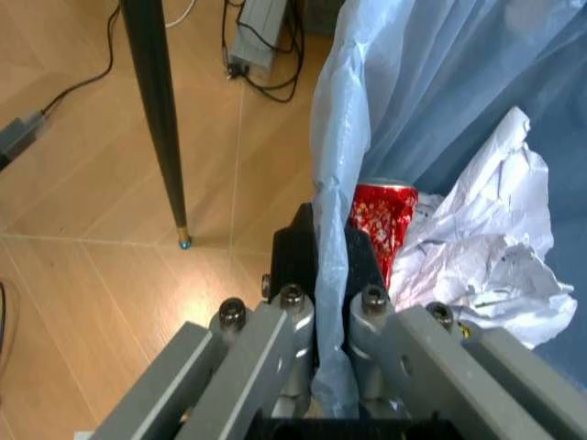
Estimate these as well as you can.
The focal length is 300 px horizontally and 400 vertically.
From where the picture was taken, the surface at (138, 43) is about 356 millimeters away.
Measured in 3D, the distance from the surface at (138, 43) to the surface at (281, 183) is 545 millimeters.
The distance from the camera to the surface at (157, 143) is 485 millimeters.
In camera coordinates, the surface at (281, 183) has a depth of 874 millimeters.
The surface at (100, 235) is at a depth of 774 millimeters.
